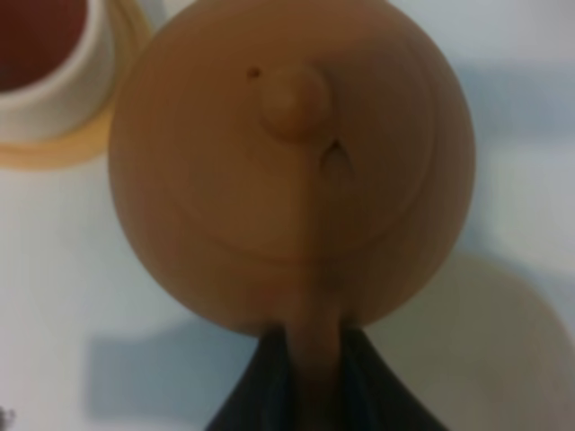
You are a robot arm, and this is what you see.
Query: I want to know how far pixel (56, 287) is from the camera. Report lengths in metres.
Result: 0.165
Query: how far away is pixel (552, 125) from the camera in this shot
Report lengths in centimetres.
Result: 21.4
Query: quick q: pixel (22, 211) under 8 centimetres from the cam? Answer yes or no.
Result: No.
